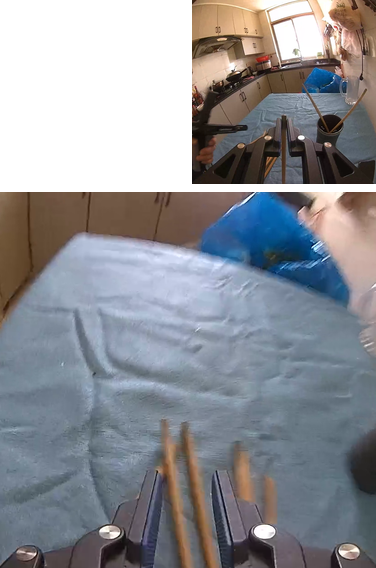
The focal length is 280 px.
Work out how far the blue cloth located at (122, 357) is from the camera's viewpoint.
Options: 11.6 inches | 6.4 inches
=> 11.6 inches
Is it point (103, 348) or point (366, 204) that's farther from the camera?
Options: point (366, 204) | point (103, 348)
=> point (366, 204)
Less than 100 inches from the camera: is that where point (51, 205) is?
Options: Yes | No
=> Yes
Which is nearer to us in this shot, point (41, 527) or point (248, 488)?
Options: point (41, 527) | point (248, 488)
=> point (41, 527)
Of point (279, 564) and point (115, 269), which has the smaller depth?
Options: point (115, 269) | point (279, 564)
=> point (279, 564)
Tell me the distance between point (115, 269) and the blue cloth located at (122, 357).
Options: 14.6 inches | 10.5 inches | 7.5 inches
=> 7.5 inches
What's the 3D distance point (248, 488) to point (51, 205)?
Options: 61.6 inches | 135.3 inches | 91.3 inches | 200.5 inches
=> 61.6 inches
